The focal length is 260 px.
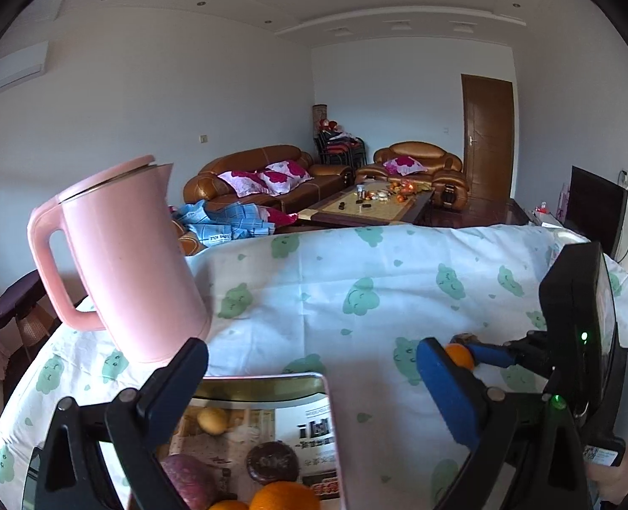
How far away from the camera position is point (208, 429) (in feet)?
0.549

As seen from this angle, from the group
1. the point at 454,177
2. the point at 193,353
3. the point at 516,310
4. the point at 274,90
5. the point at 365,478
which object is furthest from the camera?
the point at 274,90

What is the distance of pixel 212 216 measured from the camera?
4.447 ft

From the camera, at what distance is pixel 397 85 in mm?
3393

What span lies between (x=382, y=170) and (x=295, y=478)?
3478mm

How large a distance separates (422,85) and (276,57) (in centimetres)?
231.5

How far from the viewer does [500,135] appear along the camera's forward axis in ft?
9.724

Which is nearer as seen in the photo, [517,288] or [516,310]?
[516,310]

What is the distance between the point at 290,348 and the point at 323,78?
16.103 feet

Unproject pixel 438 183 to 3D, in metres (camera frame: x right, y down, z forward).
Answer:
(1.558, -0.907, 2.896)

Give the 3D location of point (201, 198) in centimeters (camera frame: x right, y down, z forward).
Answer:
(-106.7, -54.7, 224.7)

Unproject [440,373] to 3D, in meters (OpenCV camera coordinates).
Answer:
(0.049, 0.045, 0.083)

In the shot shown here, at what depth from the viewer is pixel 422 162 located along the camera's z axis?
333.3 centimetres

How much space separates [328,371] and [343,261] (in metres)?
0.175

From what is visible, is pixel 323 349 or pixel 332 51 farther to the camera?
pixel 332 51

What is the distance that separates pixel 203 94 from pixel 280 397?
3.114 metres

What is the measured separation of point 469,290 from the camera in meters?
0.339

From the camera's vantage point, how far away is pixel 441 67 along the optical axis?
114.76 inches

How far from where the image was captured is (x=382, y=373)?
23.3 centimetres

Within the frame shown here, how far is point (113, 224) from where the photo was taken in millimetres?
184

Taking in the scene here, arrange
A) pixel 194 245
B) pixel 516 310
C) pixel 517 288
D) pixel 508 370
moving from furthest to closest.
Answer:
pixel 194 245 > pixel 517 288 > pixel 516 310 > pixel 508 370

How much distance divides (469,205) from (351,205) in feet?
8.206

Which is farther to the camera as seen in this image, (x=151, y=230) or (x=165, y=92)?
(x=165, y=92)
